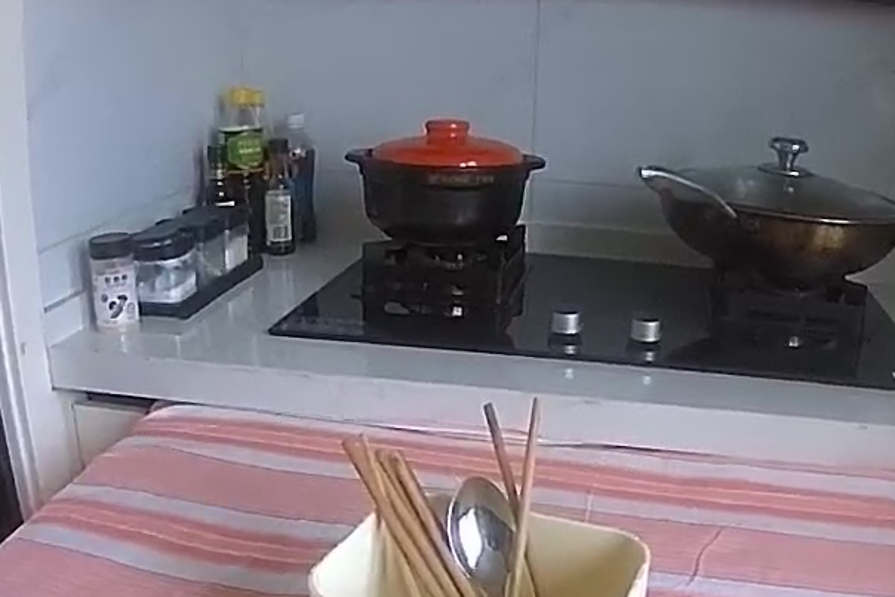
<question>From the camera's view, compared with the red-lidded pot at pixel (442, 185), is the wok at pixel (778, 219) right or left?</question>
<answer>Right.</answer>
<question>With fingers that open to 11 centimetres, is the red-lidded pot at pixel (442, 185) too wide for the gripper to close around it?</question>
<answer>Yes.</answer>
